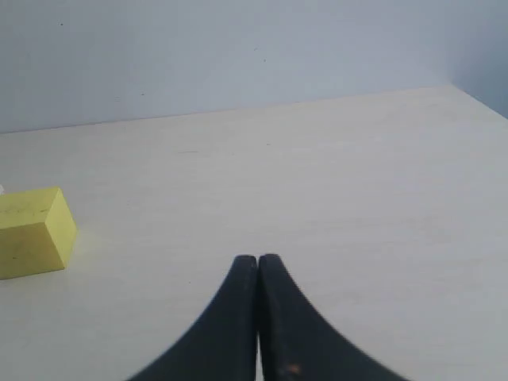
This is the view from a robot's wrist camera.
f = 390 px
On which side, left or right, of the fingers is the yellow cube @ (37, 226)?
Left
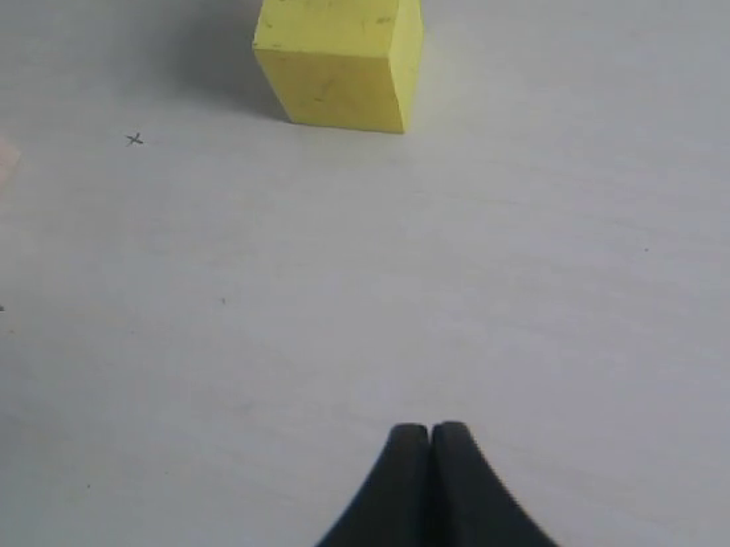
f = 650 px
On which side, left or right, of the fingers is the yellow cube @ (339, 58)?
Left
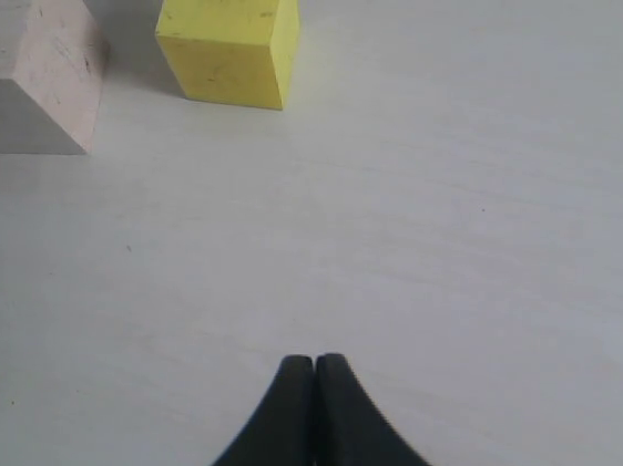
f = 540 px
On which side, left or right, of the fingers is the yellow cube @ (228, 49)?
Left
